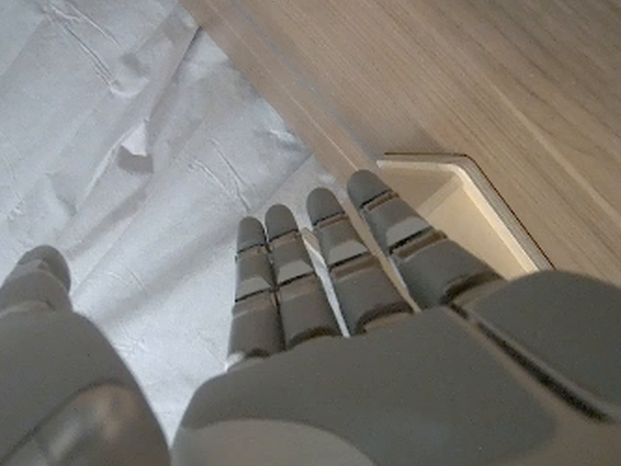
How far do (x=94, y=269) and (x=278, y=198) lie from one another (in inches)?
14.25

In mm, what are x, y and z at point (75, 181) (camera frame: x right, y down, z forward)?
(-451, -93, 715)

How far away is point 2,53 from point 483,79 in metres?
0.839

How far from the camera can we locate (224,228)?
2.447ft

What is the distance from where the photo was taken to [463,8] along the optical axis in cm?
26.9

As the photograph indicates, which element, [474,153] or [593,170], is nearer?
[593,170]

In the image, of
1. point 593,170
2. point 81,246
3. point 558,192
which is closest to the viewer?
point 593,170

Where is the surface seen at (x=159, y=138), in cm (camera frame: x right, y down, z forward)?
(-28.2, -16.3, 73.2)

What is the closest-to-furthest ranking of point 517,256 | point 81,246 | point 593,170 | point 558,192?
point 593,170 < point 558,192 < point 517,256 < point 81,246

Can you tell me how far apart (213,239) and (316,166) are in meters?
0.216

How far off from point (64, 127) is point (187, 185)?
0.884ft

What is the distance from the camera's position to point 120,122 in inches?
28.30

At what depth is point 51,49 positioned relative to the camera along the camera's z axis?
2.264ft

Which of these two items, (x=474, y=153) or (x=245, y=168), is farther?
(x=245, y=168)

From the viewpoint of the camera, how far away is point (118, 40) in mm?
721

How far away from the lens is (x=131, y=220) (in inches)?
27.76

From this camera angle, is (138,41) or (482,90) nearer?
(482,90)

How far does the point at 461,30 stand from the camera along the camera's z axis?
28.3 cm

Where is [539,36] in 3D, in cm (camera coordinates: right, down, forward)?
(10.9, -9.1, 25.3)

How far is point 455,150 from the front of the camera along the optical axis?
388 mm

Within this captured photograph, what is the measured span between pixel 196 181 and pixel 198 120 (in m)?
0.104

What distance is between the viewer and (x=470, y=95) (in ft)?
1.067
